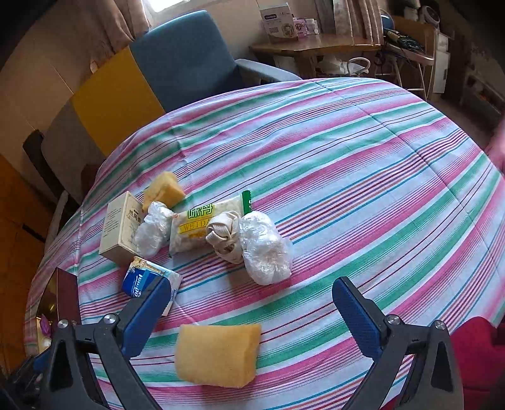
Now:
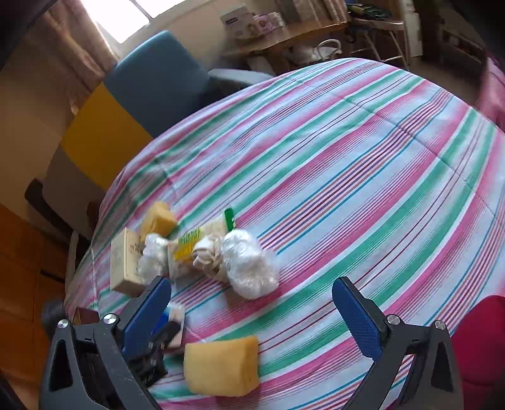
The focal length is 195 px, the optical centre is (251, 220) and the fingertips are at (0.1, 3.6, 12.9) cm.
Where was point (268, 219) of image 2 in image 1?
[286, 209]
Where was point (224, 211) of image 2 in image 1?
[241, 193]
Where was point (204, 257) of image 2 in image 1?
[220, 233]
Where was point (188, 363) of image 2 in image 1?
[180, 347]
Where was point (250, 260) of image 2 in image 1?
[270, 244]
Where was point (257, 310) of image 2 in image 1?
[264, 298]
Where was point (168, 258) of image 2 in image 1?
[171, 230]
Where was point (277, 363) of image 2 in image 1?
[277, 355]
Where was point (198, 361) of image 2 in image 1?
[191, 345]
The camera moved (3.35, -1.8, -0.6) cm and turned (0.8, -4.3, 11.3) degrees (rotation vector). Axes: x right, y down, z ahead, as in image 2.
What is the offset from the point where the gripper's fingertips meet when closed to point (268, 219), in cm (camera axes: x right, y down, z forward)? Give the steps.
Match in image 1: (286, 209)
Lens distortion: small
Without the rotation = (286, 209) rotated by (-0.8, 4.3, -11.3) degrees = (299, 203)
Disparity in x = 299 - 268 = 31 px
Pixels from centre = 299 - 251 = 48 px
Depth = (focal length · move right - pixels from centre · move ahead) / disparity = (195 · 3.35 - 48 · (-0.6)) / 31 = (653.25 - (-28.8)) / 31 = 682.05 / 31 = 22.0 cm
Right of the camera = (x - centre x) · depth / focal length = (268 - 251) · 22.0 / 195 = 1.9 cm
Down from the camera = (y - centre y) · depth / focal length = (219 - 220) · 22.0 / 195 = -0.1 cm
Offset = (right, down, depth) - fingertips = (1.9, -0.1, 22.0) - (0.1, 3.6, 12.9) = (1.8, -3.7, 9.1) cm
Is that point where the fingertips would close? no
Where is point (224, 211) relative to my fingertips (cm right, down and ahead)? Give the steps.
Match in image 1: (241, 193)
Lens distortion: small
Without the rotation = (241, 193) rotated by (-0.8, 4.3, -11.3) degrees = (251, 197)
Disparity in x = 251 - 224 = 27 px
Pixels from centre = 251 - 251 = 0 px
Depth = (focal length · move right - pixels from centre · move ahead) / disparity = (195 · 3.35 - 0 · (-0.6)) / 27 = (653.25 - 0) / 27 = 653.25 / 27 = 24.2 cm
Right of the camera = (x - centre x) · depth / focal length = (224 - 251) · 24.2 / 195 = -3.4 cm
Down from the camera = (y - centre y) · depth / focal length = (211 - 220) · 24.2 / 195 = -1.1 cm
Offset = (right, down, depth) - fingertips = (-3.4, -1.1, 24.2) - (0.1, 3.6, 12.9) = (-3.5, -4.7, 11.3) cm
Is that point where the fingertips would close? no
